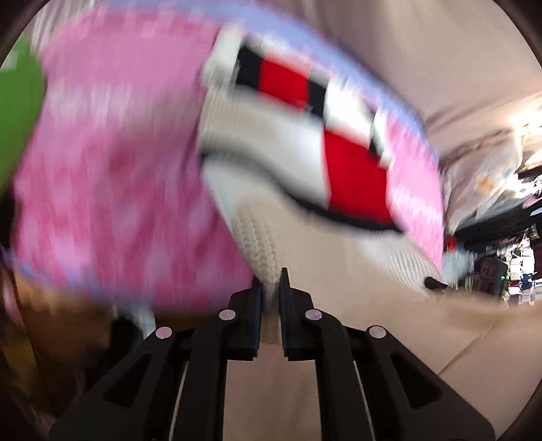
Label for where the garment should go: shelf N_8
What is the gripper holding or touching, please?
A pale, cream-coloured garment.
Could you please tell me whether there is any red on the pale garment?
Yes, the pale garment has red sections on it.
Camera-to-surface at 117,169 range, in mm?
210 mm.
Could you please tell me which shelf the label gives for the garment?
Shelf N_8
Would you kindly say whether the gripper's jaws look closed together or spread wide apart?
The gripper's jaws look closed together, with their tips nearly meeting.
